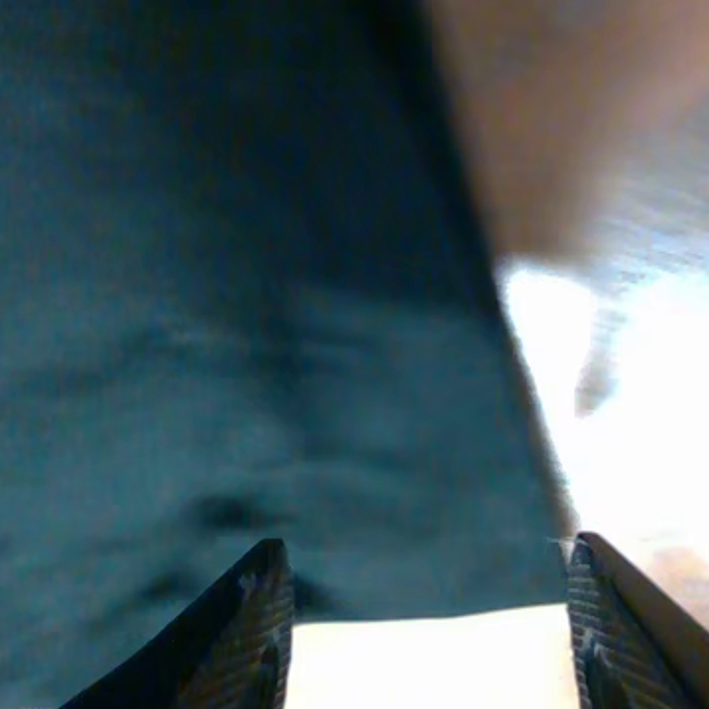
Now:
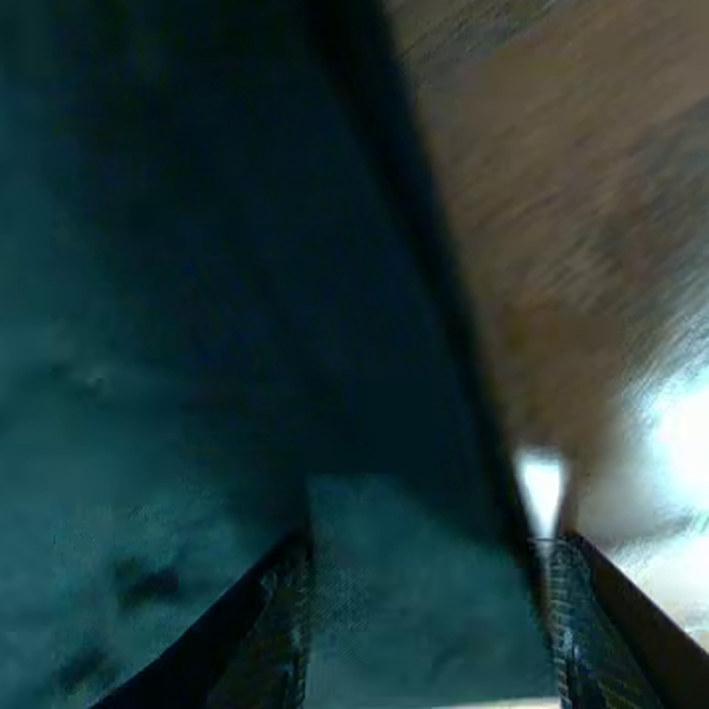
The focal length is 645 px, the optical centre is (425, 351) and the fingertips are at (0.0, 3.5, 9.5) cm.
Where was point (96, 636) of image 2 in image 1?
[172, 563]
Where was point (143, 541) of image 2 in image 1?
[217, 480]
